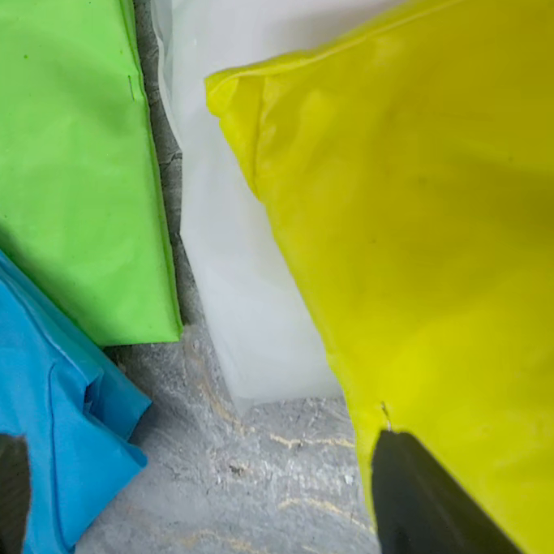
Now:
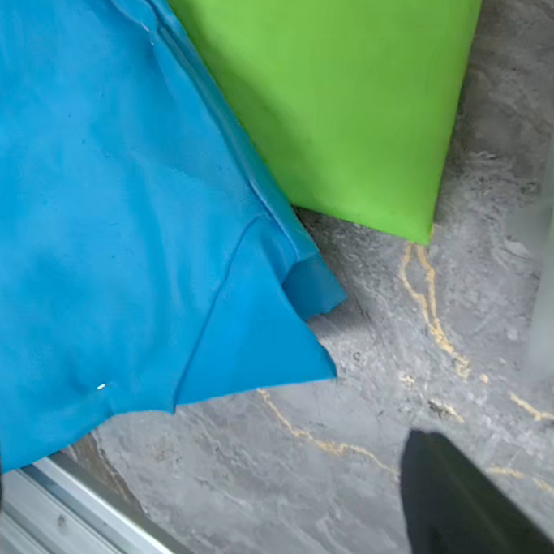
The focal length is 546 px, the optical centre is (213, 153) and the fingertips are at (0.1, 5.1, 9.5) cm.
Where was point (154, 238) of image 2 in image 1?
[9, 407]
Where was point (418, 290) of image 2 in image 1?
[197, 379]
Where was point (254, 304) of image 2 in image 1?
[72, 430]
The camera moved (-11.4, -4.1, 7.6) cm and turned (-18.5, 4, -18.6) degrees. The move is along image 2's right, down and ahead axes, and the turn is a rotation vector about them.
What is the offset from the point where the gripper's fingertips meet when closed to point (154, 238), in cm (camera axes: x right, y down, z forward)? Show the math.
Match in image 1: (9, 407)
Lens distortion: small
Without the rotation = (9, 407) rotated by (18.5, -4, 18.6) degrees = (-60, 143)
Disparity in x = -60 - 154 = -214 px
Pixels from centre = -60 - 213 = -273 px
Depth = (focal length * move right - pixels from centre * move ahead) / disparity = (546 * (-11.4) - (-273) * 7.6) / (-214) = (-6224.4 - (-2074.8)) / (-214) = -4149.6 / (-214) = 19.4 cm
Right of the camera: about -2.1 cm
Down from the camera: about 2.8 cm
From the fingertips = (right, down, depth) - fingertips = (-2.1, 2.8, 19.4) - (0.1, 5.1, 9.5) = (-2.2, -2.3, 9.9) cm
If I closed now, would that point be between the fingertips? no
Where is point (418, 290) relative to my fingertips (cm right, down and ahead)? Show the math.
Match in image 1: (197, 379)
Lens distortion: small
Without the rotation = (197, 379) rotated by (18.5, -4, 18.6) degrees = (122, 173)
Disparity in x = 122 - 418 = -296 px
Pixels from centre = 122 - 213 = -91 px
Depth = (focal length * move right - pixels from centre * move ahead) / disparity = (546 * (-11.4) - (-91) * 7.6) / (-296) = (-6224.4 - (-691.6)) / (-296) = -5532.8 / (-296) = 18.7 cm
Right of the camera: about 7.0 cm
Down from the camera: about 4.4 cm
From the fingertips = (right, down, depth) - fingertips = (7.0, 4.4, 18.7) - (0.1, 5.1, 9.5) = (6.9, -0.7, 9.2) cm
If I closed now, would that point be between the fingertips? no
